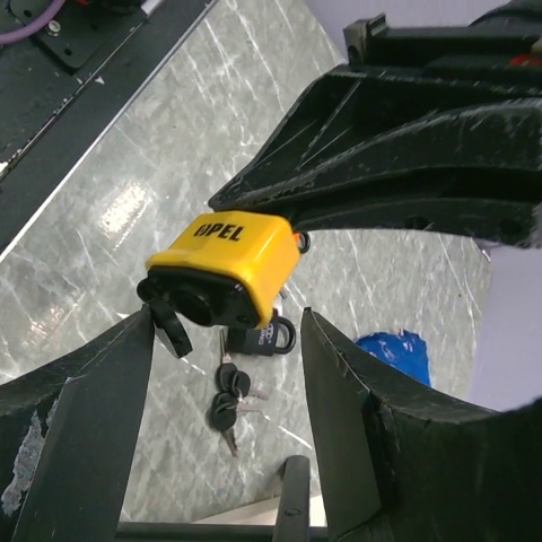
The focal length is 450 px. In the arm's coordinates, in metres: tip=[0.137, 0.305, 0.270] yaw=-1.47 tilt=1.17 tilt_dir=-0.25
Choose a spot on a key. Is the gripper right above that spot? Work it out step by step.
Key: pixel (225, 412)
Where the gripper would land: (224, 323)
Gap right in the image ~ 0.183 m
Gap up in the image ~ -0.074 m
Image right, in the arm's axes = (cos(yaw), sin(yaw)) = (cos(-1.47), sin(-1.47)) = (0.101, -0.995)
Image up, in the arm's axes = (-sin(yaw), cos(yaw)) = (0.995, 0.101)
Move = gap right * image right + gap up * image up = 0.183 * (0.101, -0.995) + (-0.074) * (0.995, 0.101) = (-0.055, -0.190) m
Target = tip + move = (0.137, 0.305) + (-0.055, -0.190) = (0.082, 0.115) m
Distance to move = sqrt((-0.055)**2 + (-0.190)**2) = 0.198 m
Lined up (within 0.02 m)? 0.198 >= 0.02, so no
